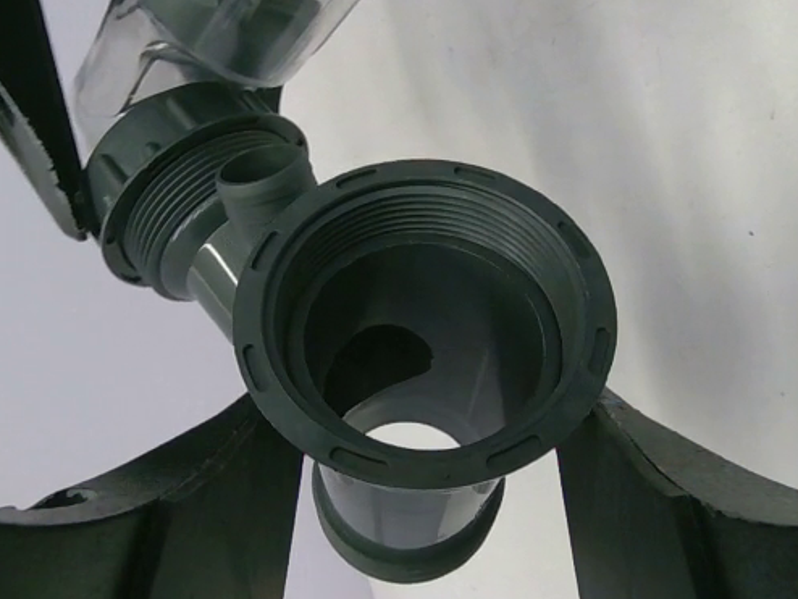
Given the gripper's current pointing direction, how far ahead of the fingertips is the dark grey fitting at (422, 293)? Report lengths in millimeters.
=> 11
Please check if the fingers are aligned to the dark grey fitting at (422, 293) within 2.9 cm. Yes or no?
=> Yes
